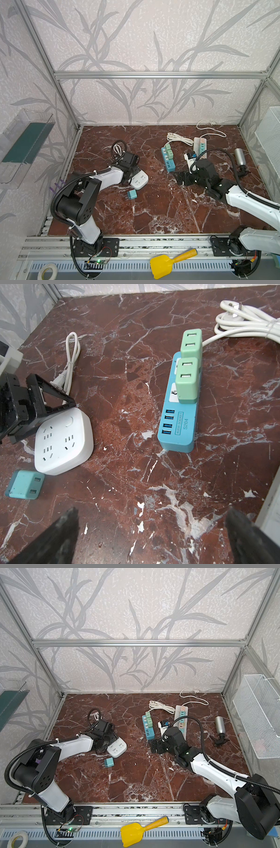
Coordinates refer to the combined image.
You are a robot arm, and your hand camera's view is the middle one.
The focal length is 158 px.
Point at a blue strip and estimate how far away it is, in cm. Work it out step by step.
Location: (179, 419)
Edges: (177, 435), (180, 411)
Size in pixels = sqrt((180 - 177)^2 + (435 - 411)^2) = 24 px
Real size ≈ 3.3 cm
Depth = focal length * real size / size in pixels = 158 * 3.3 / 24 = 21.7 cm
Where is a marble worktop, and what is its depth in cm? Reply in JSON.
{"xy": [223, 405], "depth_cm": 24.9}
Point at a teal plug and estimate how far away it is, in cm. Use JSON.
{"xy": [25, 485], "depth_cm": 25.5}
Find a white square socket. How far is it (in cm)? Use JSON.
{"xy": [64, 441], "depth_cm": 26.7}
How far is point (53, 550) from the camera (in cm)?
7.1
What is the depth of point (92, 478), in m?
0.259
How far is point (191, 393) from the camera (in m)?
0.206
